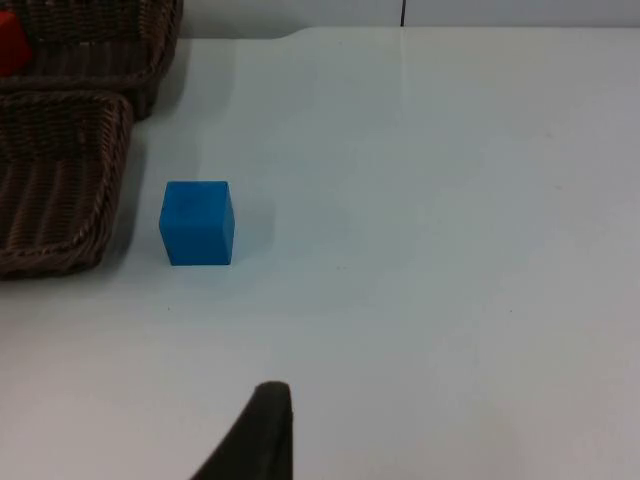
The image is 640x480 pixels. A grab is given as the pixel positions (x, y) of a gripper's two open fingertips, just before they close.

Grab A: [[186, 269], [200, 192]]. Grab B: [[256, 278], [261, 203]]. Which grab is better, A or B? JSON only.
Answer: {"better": "A", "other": "misses"}

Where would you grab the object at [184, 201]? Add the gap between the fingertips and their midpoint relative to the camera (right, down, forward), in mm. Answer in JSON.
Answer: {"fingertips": [[157, 215], [238, 253]], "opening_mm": 83, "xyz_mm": [-99, -19, 496]}

